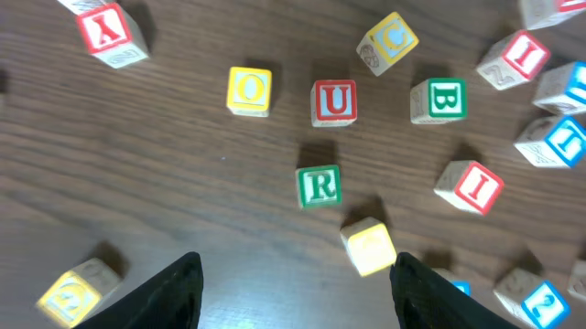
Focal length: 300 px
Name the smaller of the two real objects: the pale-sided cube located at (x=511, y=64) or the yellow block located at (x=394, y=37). the yellow block
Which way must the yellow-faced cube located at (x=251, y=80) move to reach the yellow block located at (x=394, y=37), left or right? right
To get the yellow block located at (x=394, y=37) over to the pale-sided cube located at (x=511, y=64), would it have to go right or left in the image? right
